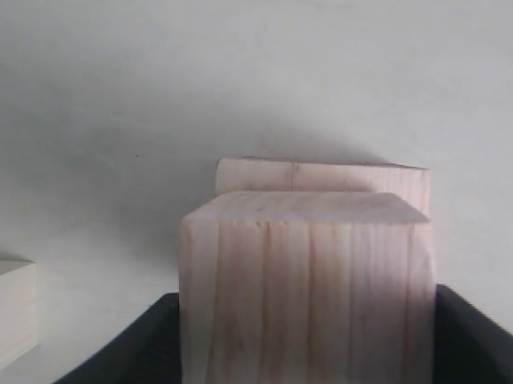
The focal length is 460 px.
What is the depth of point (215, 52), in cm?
24.3
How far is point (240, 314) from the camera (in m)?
0.11
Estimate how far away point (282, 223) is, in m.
0.10
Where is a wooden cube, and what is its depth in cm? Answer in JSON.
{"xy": [308, 288], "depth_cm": 10.4}
